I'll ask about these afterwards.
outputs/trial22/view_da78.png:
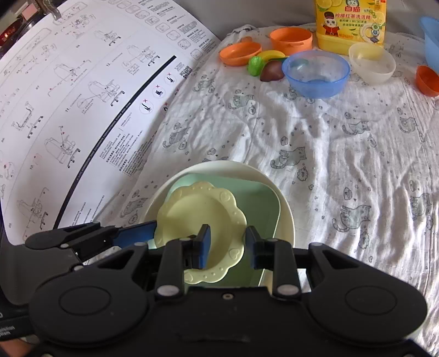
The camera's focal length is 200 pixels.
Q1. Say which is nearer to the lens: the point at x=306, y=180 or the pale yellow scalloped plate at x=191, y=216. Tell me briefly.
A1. Should be the pale yellow scalloped plate at x=191, y=216.

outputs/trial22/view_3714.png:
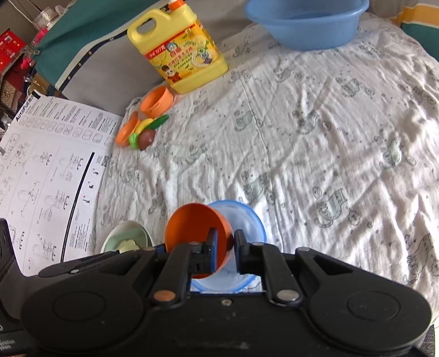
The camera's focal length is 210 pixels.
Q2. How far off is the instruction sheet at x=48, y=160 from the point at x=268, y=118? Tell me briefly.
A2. Estimated: 66.4 cm.

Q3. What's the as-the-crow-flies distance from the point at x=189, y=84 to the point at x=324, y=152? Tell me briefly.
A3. Around 36.0 cm, point to point.

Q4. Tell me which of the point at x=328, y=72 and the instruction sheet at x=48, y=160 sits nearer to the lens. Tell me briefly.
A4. The point at x=328, y=72 is closest.

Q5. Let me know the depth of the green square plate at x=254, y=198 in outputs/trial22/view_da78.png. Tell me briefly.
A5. 22.0 cm or so.

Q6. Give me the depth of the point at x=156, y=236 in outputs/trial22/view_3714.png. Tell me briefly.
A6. I'd estimate 32.5 cm.

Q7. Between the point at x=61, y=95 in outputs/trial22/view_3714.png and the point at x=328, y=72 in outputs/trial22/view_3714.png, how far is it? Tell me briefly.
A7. It's about 94.3 cm.

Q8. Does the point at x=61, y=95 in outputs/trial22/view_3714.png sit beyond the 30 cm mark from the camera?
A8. yes

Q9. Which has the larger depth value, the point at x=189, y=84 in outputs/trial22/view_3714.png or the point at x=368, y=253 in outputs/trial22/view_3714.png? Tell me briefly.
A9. The point at x=189, y=84 in outputs/trial22/view_3714.png, I'd say.

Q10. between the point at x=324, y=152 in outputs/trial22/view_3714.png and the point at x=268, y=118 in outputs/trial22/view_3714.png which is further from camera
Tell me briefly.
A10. I think the point at x=268, y=118 in outputs/trial22/view_3714.png.

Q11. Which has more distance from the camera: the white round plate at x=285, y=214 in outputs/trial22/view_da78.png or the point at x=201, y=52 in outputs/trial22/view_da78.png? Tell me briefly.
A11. Probably the point at x=201, y=52 in outputs/trial22/view_da78.png.

